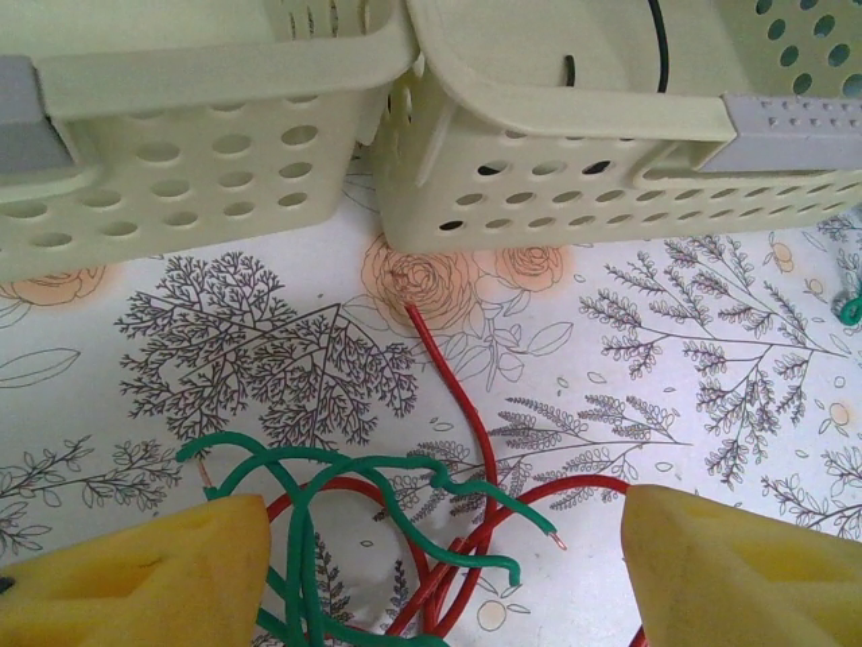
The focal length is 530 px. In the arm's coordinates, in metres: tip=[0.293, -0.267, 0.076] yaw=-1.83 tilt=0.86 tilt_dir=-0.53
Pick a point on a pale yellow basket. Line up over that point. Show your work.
Pale yellow basket: pixel (494, 155)
Going straight down, the gripper lands at: (393, 520)
Offset right in the picture ≈ 0.011 m
Offset up in the picture ≈ 0.075 m
Picture right, in the arm's axes = (cos(yaw), sin(yaw)) = (cos(-1.83), sin(-1.83)) = (-0.256, -0.967)
Picture up, in the arm's axes = (-sin(yaw), cos(yaw)) = (0.967, -0.256)
Move = offset right × picture right + offset up × picture up = 0.011 × (-0.256, -0.967) + 0.075 × (0.967, -0.256) = (0.070, -0.030) m
New position = tip + move = (0.293, -0.267) + (0.070, -0.030) = (0.363, -0.297) m
Distance to move = √(0.070² + (-0.030)²) = 0.076 m
Already lined up (within 0.02 m)? 0.076 ≥ 0.02, so no
